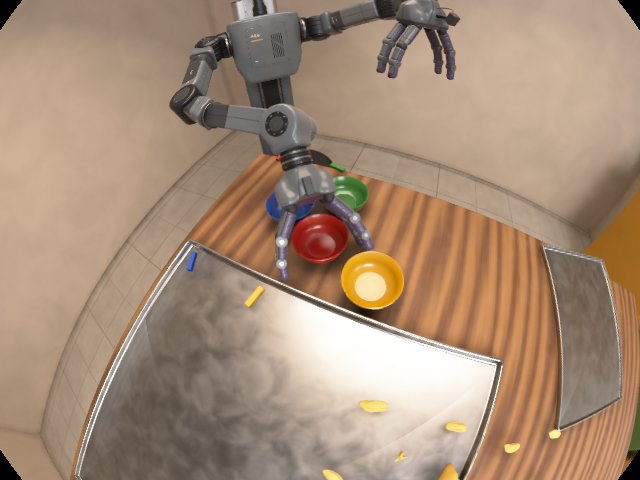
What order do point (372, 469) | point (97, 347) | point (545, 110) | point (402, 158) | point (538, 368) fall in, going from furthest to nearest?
point (402, 158) > point (97, 347) > point (545, 110) > point (538, 368) > point (372, 469)

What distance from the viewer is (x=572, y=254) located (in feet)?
1.384

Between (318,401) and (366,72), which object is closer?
(318,401)

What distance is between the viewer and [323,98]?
5.748ft

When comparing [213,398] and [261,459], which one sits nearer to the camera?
[261,459]

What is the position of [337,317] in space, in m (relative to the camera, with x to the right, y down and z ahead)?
(0.033, 0.146, 0.418)

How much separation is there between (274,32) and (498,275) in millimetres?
1099

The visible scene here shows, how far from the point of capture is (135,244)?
1.505 metres

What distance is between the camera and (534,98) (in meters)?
0.880

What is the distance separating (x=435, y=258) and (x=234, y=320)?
0.456 m

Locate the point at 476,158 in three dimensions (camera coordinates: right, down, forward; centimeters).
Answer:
(130.4, -67.9, 152.9)

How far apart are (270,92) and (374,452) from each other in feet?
4.553

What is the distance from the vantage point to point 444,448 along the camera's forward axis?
0.811 feet

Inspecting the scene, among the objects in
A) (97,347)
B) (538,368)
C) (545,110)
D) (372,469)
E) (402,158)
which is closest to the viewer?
(372,469)

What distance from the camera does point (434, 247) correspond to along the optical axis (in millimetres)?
497

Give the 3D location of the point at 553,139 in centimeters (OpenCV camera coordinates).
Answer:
(178.2, -76.7, 98.1)

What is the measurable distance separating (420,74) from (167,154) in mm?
2189

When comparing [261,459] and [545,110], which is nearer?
[261,459]

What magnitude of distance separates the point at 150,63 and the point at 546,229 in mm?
3578

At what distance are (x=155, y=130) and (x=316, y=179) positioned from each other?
1.942 m

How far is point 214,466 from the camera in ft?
0.811

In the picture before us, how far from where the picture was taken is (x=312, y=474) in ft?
0.812

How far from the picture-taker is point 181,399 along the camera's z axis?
325 millimetres
